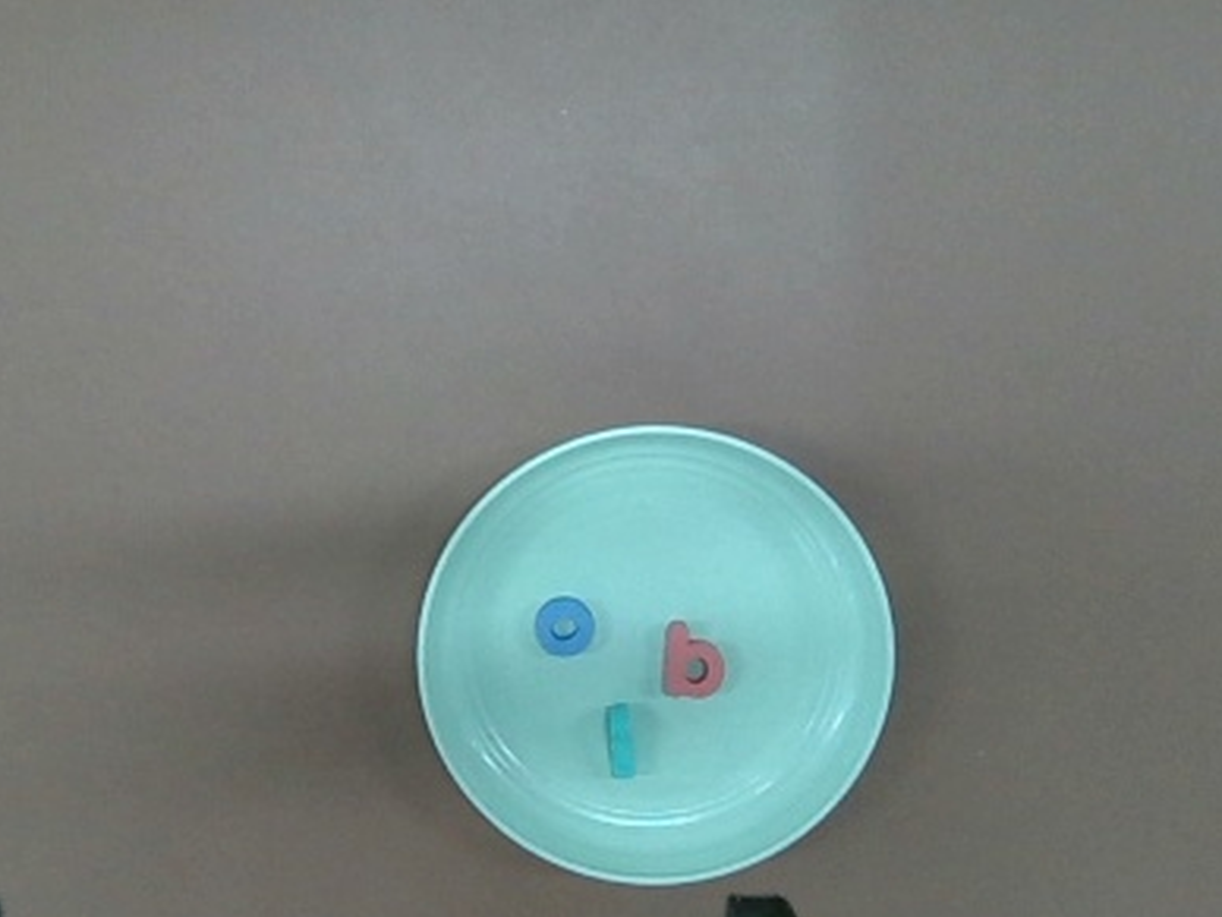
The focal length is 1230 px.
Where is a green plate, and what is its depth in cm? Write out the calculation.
Pixel: (656, 524)
Edges: (491, 819), (820, 489)
Size in pixels = sqrt((820 - 491)^2 + (819 - 489)^2) = 466 px
Real size: about 19.6 cm
Distance from the camera = focal length * real size / size in pixels = 1230 * 19.6 / 466 = 51.7 cm
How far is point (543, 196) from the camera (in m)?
0.510
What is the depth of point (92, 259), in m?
0.526
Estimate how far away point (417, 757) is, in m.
0.545
